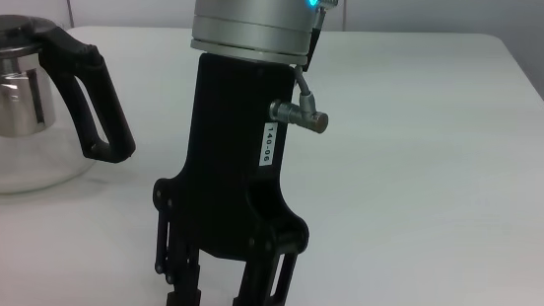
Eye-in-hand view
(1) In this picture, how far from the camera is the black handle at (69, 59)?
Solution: Maybe 0.425 metres.
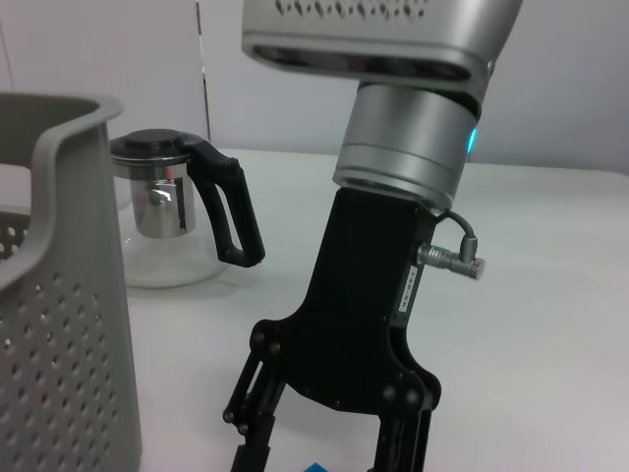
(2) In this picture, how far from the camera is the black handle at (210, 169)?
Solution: Maybe 0.467 metres.
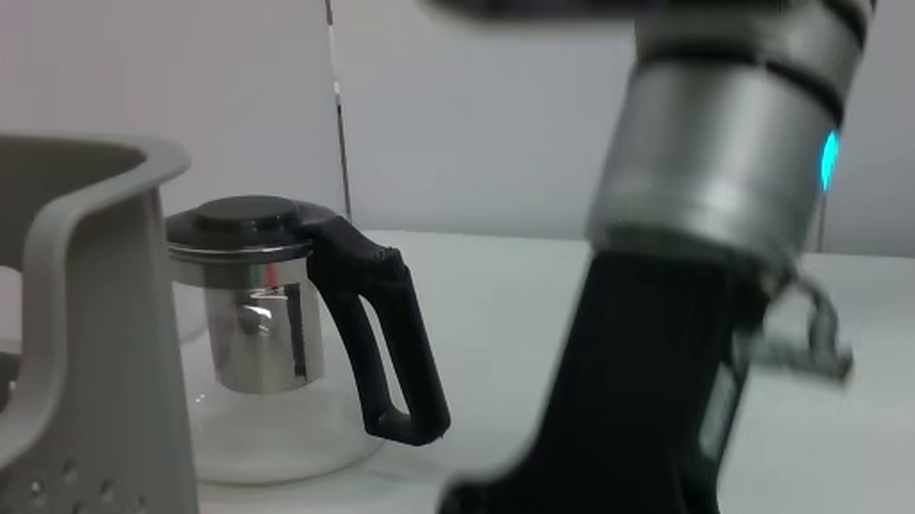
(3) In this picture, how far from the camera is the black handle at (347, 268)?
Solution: Maybe 0.468 metres.
